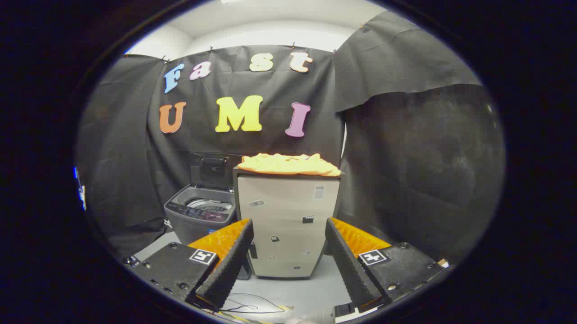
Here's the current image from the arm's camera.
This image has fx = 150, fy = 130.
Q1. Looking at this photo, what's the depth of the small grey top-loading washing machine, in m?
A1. 0.536 meters

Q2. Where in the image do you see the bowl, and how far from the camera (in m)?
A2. I can't answer that: there isn't a bowl in the photo.

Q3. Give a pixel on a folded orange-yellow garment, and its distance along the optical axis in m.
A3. column 288, row 164, 0.551 meters

